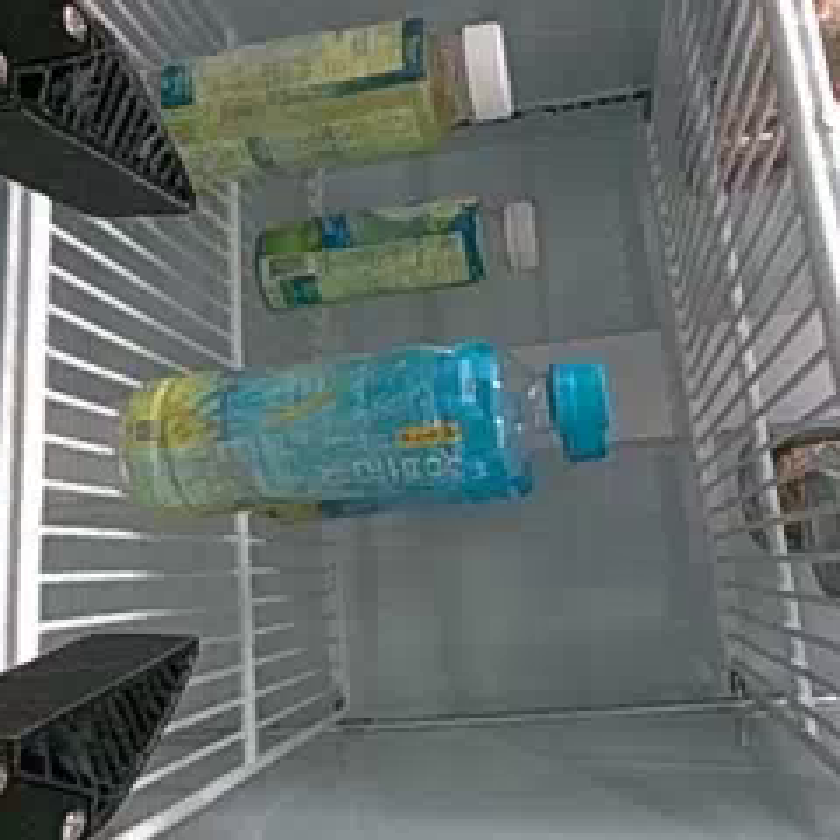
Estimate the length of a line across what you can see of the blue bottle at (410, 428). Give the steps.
Actual span ≈ 20.0 cm
Opposite edges: (125, 458), (605, 408)
Span in the image = √((605 - 125)² + (458 - 408)²) = 483 px
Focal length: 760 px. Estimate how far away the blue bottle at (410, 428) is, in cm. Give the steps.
Distance = focal length × actual span / span in the image = 760 × 20.0 / 483 = 31.5 cm
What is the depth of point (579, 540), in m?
0.57
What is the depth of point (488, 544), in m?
0.58
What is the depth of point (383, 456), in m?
0.31
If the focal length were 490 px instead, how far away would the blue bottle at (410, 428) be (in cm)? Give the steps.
Distance = focal length × actual span / span in the image = 490 × 20.0 / 483 = 20.3 cm
